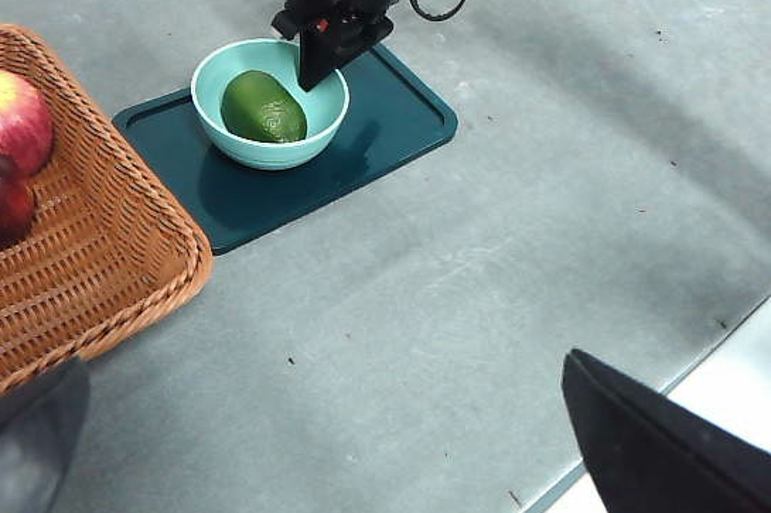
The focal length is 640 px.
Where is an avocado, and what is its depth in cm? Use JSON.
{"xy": [263, 108], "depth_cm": 49.5}
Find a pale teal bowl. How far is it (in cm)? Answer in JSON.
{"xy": [236, 150], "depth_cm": 48.1}
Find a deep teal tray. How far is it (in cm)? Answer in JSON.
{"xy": [396, 134], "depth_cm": 55.6}
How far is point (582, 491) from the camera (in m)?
0.393
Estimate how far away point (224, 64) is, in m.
0.517
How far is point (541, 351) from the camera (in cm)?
44.7
